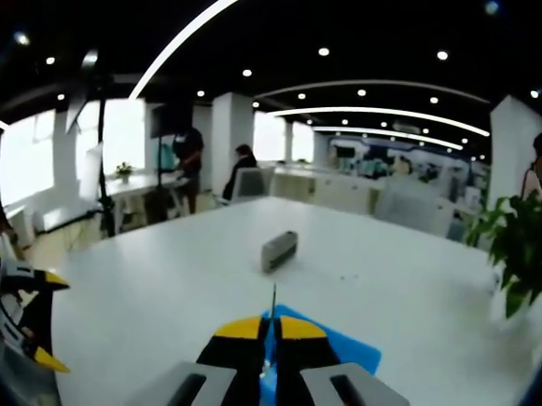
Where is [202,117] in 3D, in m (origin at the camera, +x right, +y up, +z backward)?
(-1.686, 2.174, -4.440)

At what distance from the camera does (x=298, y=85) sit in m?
3.549

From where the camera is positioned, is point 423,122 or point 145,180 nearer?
point 145,180

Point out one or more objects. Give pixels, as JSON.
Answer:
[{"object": "tweezers", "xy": [272, 306]}]

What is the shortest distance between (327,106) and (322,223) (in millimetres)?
4722

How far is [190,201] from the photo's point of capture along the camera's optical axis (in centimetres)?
261.6

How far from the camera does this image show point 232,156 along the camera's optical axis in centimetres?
412.9

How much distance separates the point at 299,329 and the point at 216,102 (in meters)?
4.747

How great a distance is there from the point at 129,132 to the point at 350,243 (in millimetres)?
4594

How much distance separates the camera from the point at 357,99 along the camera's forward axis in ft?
12.899

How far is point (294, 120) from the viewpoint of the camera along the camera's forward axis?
18.447 feet

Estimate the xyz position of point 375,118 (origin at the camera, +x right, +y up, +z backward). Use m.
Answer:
(2.946, 2.462, -4.702)

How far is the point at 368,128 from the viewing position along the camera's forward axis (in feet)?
15.966

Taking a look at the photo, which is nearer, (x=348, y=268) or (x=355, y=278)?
(x=355, y=278)

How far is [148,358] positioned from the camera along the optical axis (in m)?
0.174

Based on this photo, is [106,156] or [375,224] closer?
[375,224]

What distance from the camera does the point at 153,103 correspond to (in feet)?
11.604

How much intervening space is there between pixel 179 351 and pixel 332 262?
409 millimetres
